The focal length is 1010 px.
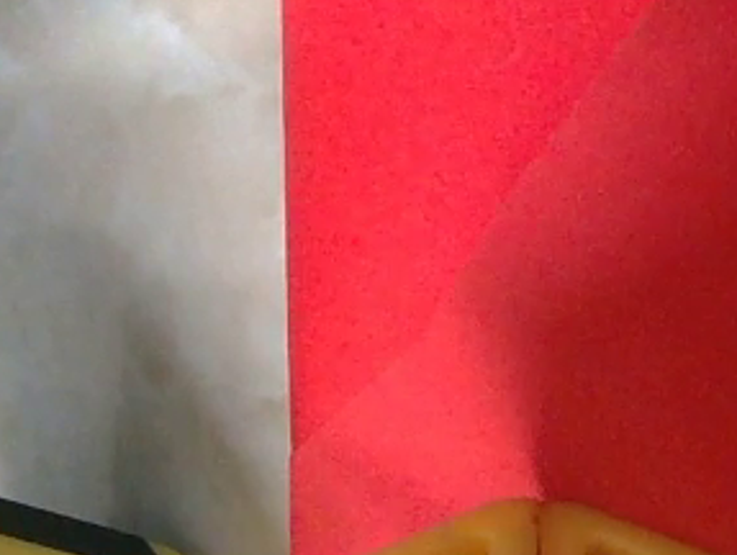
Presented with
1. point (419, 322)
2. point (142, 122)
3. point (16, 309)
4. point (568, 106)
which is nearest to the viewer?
point (568, 106)

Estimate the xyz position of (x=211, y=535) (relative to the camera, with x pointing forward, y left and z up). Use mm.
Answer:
(149, 21, -35)

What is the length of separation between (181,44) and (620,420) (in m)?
0.074

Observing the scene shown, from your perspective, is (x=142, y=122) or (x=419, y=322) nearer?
(x=419, y=322)

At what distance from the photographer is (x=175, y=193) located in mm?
136

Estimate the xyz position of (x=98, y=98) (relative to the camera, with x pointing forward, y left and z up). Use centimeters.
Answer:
(14.5, 3.7, 2.5)

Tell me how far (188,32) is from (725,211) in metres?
0.077

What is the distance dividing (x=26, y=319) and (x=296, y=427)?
0.078 m

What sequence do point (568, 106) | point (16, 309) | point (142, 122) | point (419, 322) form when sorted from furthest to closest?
point (16, 309)
point (142, 122)
point (419, 322)
point (568, 106)

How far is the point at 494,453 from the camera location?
0.309 ft

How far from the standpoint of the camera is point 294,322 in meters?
0.118

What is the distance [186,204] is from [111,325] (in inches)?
1.29

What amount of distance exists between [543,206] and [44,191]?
106mm

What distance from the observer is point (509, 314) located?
0.284 feet

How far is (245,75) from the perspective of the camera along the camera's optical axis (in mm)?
117

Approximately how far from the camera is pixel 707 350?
0.073m

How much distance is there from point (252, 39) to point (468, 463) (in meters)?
0.052

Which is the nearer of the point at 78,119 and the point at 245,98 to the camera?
the point at 245,98

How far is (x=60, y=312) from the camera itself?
0.171 metres

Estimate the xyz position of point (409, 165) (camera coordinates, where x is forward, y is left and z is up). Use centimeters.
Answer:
(9.5, -0.4, 1.1)

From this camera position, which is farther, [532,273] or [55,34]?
[55,34]

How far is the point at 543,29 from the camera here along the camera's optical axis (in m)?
0.078

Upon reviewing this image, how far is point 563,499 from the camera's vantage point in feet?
0.292
